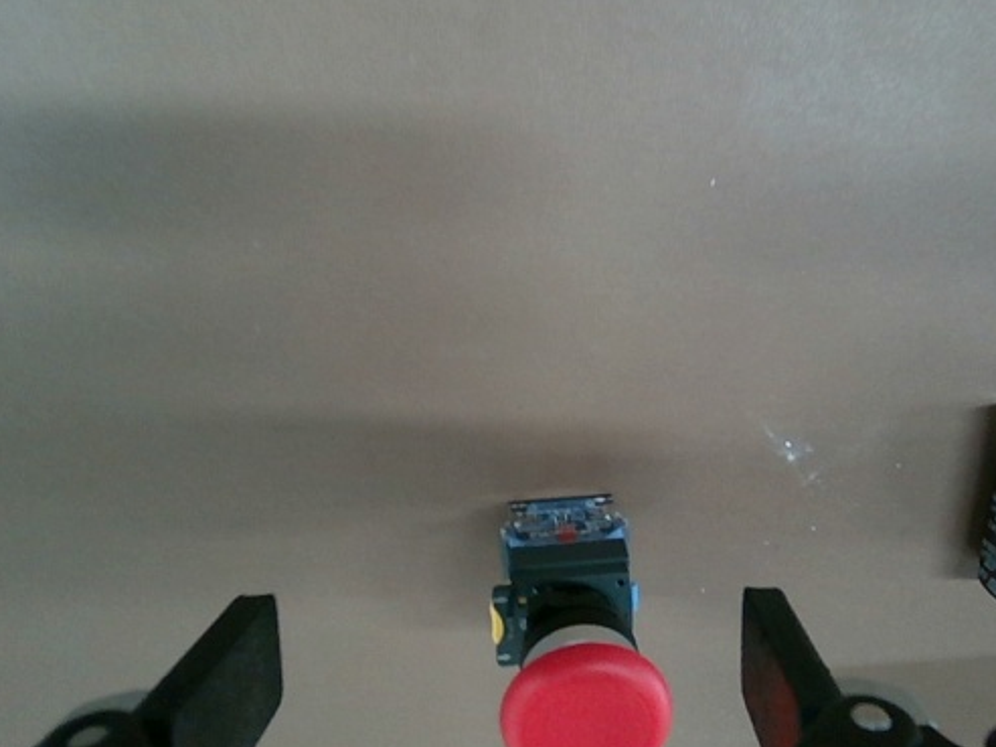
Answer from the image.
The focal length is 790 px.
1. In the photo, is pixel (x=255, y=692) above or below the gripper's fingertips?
below
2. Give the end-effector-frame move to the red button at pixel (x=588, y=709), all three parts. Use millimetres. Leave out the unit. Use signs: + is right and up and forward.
[15, -27, 7]
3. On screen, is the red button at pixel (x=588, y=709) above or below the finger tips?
below
